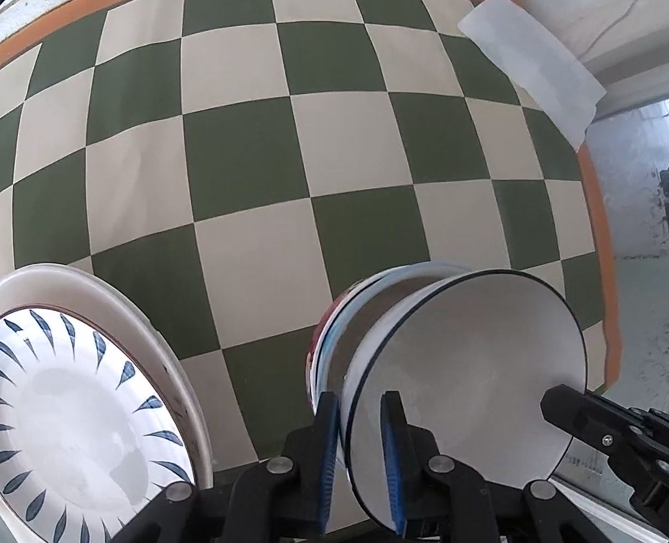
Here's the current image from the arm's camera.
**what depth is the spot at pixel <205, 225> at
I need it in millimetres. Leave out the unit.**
187

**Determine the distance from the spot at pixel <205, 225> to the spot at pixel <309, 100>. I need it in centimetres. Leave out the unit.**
10.8

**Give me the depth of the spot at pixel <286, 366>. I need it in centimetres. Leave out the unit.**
19.4

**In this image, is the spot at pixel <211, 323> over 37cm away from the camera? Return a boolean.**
false

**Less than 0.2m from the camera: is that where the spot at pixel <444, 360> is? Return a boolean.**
true

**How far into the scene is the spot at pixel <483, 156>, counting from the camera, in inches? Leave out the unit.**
9.4

